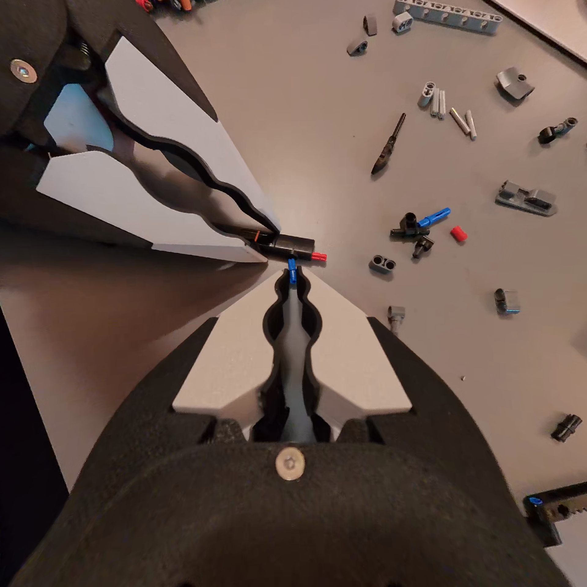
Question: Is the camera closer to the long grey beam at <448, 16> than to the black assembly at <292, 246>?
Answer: No

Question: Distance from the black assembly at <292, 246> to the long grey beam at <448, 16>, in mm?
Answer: 245 mm or so.

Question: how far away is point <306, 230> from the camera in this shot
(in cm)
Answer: The camera is 16.5 cm from point <306, 230>.

